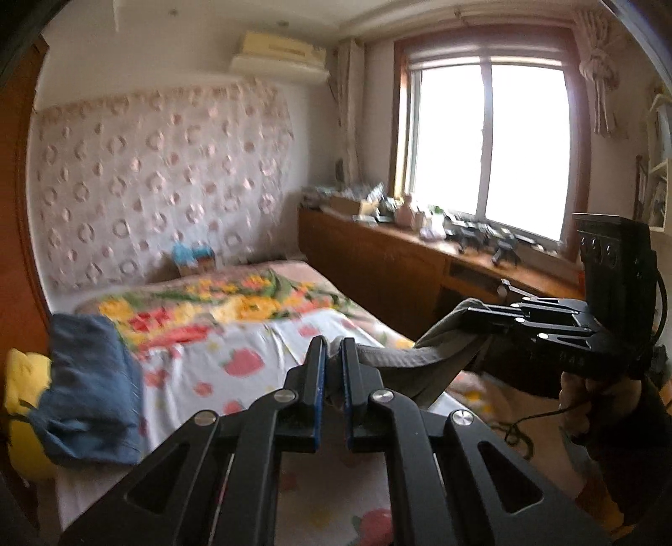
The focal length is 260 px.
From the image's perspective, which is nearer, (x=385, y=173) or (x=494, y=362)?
(x=494, y=362)

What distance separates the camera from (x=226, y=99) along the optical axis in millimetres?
1528

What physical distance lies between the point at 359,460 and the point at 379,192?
1.930 metres

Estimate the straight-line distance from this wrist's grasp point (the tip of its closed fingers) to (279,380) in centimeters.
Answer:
33.8

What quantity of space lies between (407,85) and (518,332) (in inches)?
86.92

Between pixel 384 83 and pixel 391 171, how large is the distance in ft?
2.650

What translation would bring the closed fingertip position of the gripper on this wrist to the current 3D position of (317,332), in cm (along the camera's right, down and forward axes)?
(-3.7, 8.4, 43.5)

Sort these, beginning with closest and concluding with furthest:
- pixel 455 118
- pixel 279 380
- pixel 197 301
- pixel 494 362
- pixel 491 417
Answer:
pixel 279 380 < pixel 491 417 < pixel 494 362 < pixel 197 301 < pixel 455 118

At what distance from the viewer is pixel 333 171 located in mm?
2397

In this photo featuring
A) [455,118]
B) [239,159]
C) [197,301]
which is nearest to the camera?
[197,301]

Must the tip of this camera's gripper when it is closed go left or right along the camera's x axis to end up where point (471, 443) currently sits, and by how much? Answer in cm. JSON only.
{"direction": "right", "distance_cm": 3.8}

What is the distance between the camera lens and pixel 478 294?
1.168 meters

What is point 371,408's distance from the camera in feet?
0.252

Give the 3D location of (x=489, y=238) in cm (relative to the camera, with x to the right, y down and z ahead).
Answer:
(94.8, -24.5, 135.7)

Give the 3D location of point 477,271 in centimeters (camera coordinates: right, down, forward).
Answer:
(72.4, -3.5, 115.8)

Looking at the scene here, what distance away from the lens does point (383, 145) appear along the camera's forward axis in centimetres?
189.5

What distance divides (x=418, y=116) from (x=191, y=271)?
6.985ft

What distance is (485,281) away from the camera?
1190 mm

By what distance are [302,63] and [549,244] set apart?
7.412 ft

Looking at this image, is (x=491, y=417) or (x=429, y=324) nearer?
(x=491, y=417)

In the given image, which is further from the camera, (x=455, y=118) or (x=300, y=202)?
(x=300, y=202)

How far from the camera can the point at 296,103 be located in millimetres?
1885

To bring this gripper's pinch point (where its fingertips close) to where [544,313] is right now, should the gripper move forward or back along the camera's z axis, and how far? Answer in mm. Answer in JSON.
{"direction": "forward", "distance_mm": 43}

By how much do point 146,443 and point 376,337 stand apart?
85.9 centimetres

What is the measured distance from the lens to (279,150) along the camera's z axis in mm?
1974

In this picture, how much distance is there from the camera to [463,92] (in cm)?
132.8

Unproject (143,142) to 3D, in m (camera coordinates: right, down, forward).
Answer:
(-1.380, -0.991, 1.288)
